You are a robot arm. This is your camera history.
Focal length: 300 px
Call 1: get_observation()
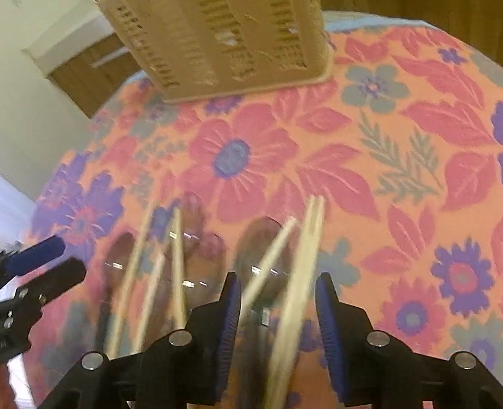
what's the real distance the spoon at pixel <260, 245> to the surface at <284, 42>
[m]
0.164 m

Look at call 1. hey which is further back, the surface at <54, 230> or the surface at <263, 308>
The surface at <54, 230>

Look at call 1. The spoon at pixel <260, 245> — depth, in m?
0.182 m

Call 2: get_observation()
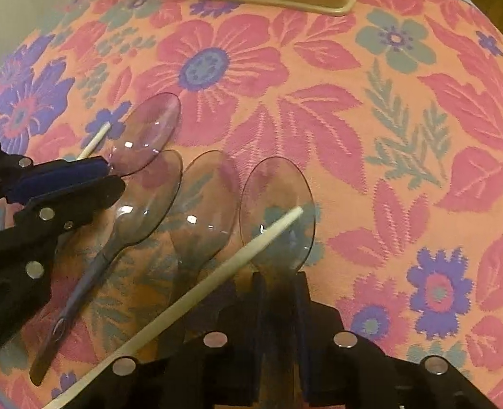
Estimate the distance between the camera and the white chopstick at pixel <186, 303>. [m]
0.130 m

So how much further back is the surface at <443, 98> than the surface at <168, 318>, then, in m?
0.021 m

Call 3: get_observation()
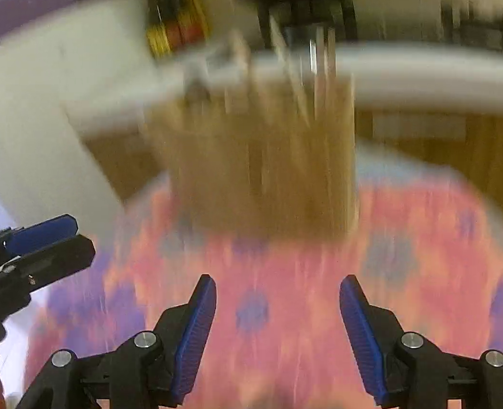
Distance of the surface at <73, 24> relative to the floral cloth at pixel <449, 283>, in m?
0.874 m

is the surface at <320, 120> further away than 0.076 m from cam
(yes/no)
Yes

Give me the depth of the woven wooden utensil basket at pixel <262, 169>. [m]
0.236 m

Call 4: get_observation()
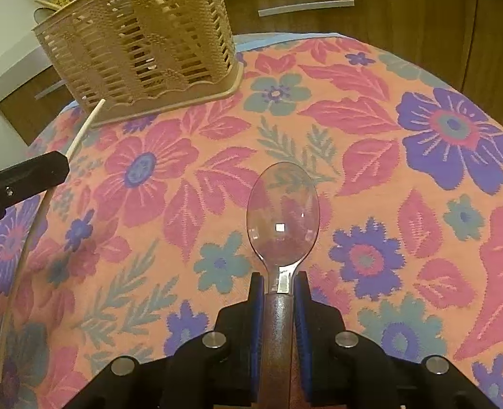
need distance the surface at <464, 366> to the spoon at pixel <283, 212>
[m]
0.122 m

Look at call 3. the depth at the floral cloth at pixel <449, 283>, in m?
0.213 m

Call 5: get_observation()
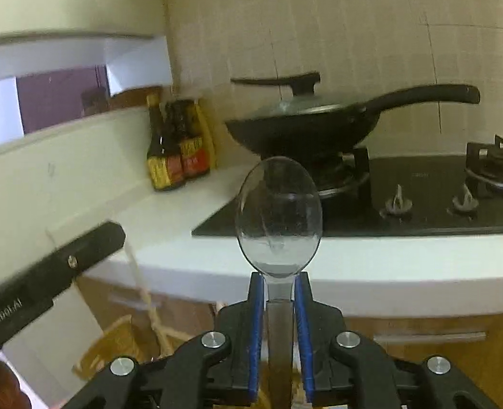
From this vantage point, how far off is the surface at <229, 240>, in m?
0.430 m

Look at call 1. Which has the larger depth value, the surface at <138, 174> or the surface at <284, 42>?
The surface at <138, 174>

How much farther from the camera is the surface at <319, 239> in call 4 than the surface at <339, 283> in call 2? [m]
0.035 m

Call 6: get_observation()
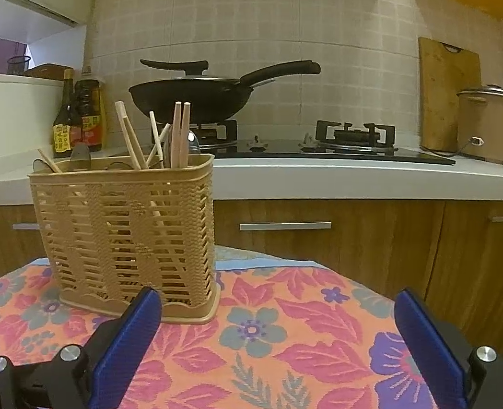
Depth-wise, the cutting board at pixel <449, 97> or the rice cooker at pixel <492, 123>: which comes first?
The rice cooker

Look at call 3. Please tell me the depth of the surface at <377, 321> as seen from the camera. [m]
0.082 m

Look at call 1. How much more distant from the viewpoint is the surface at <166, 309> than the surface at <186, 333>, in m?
0.114 m

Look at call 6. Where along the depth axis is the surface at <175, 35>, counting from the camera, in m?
0.912 m

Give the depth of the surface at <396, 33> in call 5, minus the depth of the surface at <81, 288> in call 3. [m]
0.305 m

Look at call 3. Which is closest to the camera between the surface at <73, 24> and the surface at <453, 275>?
The surface at <453, 275>

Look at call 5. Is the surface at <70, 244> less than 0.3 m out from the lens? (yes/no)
Yes

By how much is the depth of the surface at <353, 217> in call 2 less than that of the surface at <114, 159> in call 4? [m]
0.120 m

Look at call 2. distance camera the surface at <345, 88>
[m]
0.158 m

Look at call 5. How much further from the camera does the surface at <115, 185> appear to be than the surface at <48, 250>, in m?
0.192 m

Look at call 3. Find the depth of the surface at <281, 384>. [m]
0.198 m

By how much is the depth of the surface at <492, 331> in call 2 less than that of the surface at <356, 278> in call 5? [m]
0.175 m

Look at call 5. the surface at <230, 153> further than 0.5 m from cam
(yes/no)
Yes

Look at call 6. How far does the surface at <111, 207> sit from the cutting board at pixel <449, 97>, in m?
1.191 m

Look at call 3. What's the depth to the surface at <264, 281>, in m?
0.274 m

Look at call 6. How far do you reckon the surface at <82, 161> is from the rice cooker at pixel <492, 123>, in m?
1.003 m

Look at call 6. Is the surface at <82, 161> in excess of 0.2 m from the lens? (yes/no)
Yes

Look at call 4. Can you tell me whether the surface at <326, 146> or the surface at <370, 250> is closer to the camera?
The surface at <370, 250>

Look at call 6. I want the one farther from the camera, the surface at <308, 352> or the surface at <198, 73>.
The surface at <198, 73>

